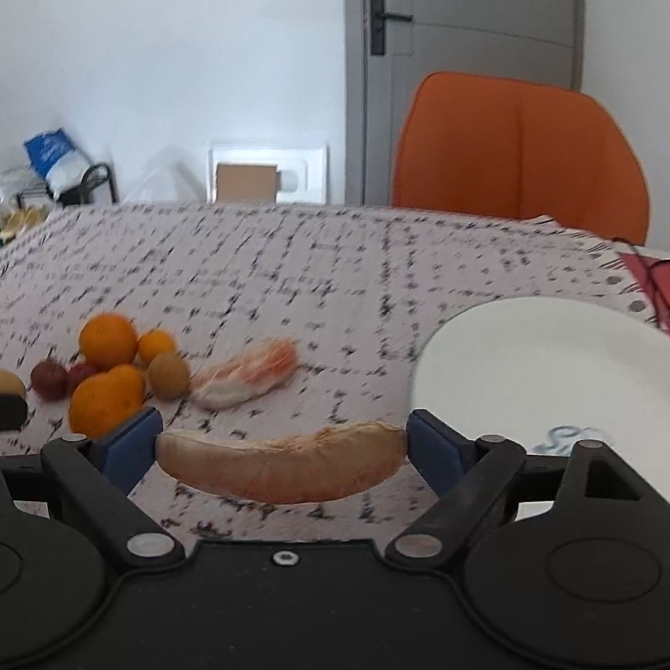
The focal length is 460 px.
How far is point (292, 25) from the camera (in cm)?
142.4
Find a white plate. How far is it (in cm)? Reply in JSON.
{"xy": [518, 368], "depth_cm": 24.4}
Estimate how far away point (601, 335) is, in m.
0.241
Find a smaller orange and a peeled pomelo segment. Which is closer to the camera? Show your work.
Smaller orange: pixel (155, 343), depth: about 27.0 cm
Peeled pomelo segment: pixel (338, 462), depth: about 12.1 cm
Depths: 12.1 < 27.0
Closer: peeled pomelo segment
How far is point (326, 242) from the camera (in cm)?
41.9
